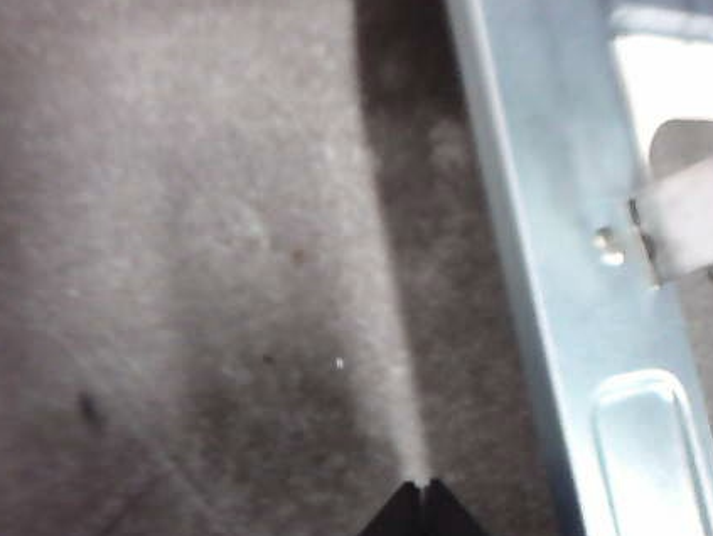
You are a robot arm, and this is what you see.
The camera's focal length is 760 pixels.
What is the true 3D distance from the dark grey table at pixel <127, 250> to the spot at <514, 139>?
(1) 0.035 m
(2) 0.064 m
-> 2
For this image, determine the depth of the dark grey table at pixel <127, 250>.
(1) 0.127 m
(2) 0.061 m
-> 1
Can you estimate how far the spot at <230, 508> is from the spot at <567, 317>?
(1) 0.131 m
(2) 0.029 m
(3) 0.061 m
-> 3
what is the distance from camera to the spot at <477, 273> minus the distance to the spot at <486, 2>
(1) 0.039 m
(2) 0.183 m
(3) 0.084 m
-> 1
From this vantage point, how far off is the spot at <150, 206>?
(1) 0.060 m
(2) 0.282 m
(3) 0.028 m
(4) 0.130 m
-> 4
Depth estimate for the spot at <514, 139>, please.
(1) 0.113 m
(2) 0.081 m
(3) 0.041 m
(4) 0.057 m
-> 1
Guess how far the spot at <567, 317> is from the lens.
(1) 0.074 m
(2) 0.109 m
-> 2
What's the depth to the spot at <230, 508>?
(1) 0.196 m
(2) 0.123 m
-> 2
